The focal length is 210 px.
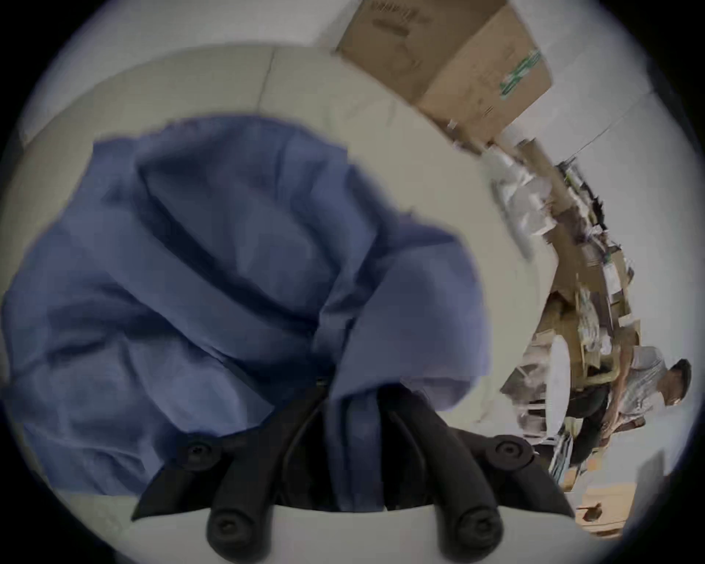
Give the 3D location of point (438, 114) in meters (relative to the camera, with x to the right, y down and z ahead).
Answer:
(0.263, -0.518, 0.470)

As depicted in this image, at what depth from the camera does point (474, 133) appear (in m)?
0.596

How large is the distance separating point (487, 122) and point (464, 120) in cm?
14.8

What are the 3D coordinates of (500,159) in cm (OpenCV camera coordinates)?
(39.7, -33.2, 40.4)

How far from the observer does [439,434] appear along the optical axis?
0.173ft

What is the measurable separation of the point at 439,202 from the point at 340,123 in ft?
0.551

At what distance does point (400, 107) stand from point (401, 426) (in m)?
0.539

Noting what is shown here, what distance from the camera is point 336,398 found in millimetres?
79

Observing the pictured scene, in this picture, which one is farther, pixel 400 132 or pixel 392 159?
pixel 400 132

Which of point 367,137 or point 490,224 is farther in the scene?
point 490,224

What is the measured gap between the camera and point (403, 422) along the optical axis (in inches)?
2.38

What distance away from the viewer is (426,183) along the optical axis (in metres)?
0.243

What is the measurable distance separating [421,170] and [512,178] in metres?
0.352

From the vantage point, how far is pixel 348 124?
0.230 meters

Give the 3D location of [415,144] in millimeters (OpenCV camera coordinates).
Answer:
(102, -227, 284)

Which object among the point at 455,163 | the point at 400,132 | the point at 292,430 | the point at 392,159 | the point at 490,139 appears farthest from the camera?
the point at 490,139

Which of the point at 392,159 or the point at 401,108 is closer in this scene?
the point at 392,159

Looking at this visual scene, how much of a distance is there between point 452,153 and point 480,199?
12.6 cm

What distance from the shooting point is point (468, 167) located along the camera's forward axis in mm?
354

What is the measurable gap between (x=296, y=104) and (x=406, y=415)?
0.335 meters

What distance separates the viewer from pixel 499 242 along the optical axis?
0.278 meters

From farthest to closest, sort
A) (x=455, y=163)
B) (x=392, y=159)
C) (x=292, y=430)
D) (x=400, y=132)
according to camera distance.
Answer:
(x=455, y=163) > (x=400, y=132) > (x=392, y=159) > (x=292, y=430)

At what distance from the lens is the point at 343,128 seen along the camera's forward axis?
221 millimetres
